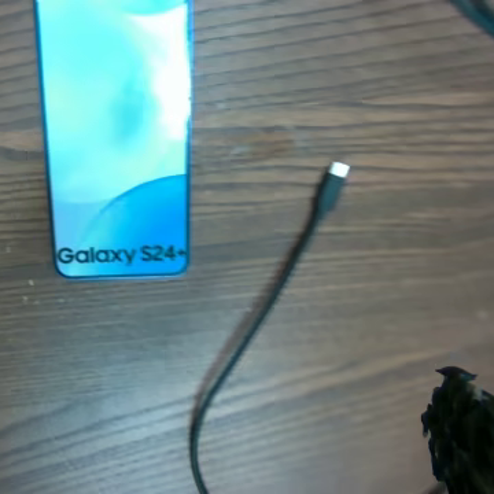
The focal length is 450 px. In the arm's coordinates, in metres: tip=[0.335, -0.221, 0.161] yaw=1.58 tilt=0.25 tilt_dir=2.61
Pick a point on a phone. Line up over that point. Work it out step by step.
Phone: at (114, 43)
Where the gripper would land: (148, 241)
Gap right in the image ~ -0.016 m
Gap up in the image ~ 0.101 m
Image right, in the arm's axes = (cos(yaw), sin(yaw)) = (cos(1.58), sin(1.58)) = (-0.009, 1.000)
Image up, in the arm's axes = (-sin(yaw), cos(yaw)) = (-1.000, -0.009)
Move = gap right * image right + gap up * image up = -0.016 * (-0.009, 1.000) + 0.101 * (-1.000, -0.009) = (-0.101, -0.017) m
New position = tip + move = (0.335, -0.221) + (-0.101, -0.017) = (0.234, -0.238) m
Distance to move = sqrt((-0.101)**2 + (-0.017)**2) = 0.102 m
Lined up before the move (within 0.02 m)? 0.102 >= 0.02, so no
